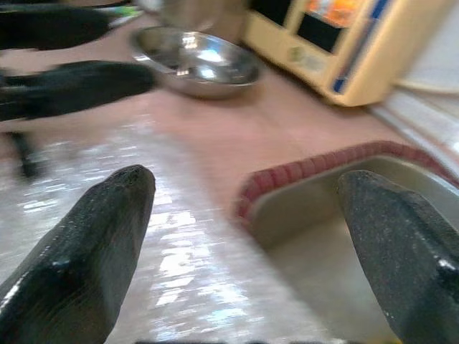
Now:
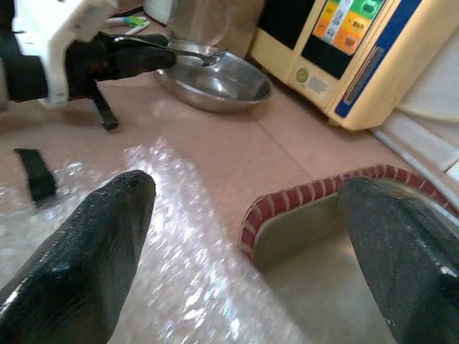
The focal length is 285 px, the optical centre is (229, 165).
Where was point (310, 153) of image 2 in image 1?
[306, 131]
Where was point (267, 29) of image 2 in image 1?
[259, 9]
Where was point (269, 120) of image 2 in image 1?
[263, 101]
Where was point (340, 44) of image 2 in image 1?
[332, 18]
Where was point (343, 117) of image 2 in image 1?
[340, 94]
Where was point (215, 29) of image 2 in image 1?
[204, 13]
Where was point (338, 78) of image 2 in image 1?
[333, 54]
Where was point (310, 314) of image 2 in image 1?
[315, 295]
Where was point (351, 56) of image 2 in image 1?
[343, 30]
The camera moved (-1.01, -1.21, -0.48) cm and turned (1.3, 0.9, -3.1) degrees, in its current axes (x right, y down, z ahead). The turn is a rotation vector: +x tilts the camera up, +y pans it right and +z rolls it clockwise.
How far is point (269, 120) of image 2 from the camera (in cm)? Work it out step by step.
Match in image 1: (263, 101)
Lens distortion: small
With the camera's turn undone = (263, 101) rotated by (-1.3, -0.9, 3.1) degrees = (262, 110)
Shift in y = 110 − 120 = -10 px
Pixels from centre = 110 − 165 = -55 px
Depth = (focal length × move down − pixels from centre × move ahead) ÷ shift = (285 × (-1.21) − (-55) × (-0.48)) ÷ (-10) = (-344.85 − 26.4) ÷ (-10) = -371.25 ÷ (-10) = 37.1 cm
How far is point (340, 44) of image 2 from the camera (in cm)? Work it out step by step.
Match in image 1: (332, 18)
Lens distortion: small
With the camera's turn undone = (332, 18) rotated by (-1.3, -0.9, 3.1) degrees = (333, 32)
Shift in y = 32 − 44 = -12 px
Pixels from centre = 32 − 165 = -133 px
Depth = (focal length × move down − pixels from centre × move ahead) ÷ shift = (285 × (-1.21) − (-133) × (-0.48)) ÷ (-12) = (-344.85 − 63.84) ÷ (-12) = -408.69 ÷ (-12) = 34.1 cm
